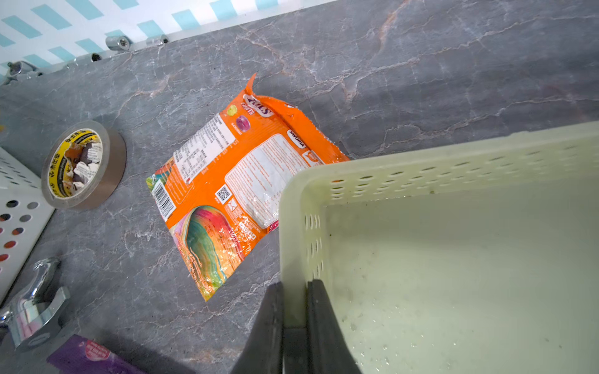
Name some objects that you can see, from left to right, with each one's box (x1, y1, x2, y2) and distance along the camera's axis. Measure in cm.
brown tape roll: [41, 121, 126, 210], 25.4 cm
purple package: [46, 335, 146, 374], 19.2 cm
orange snack bag: [146, 74, 349, 300], 17.8 cm

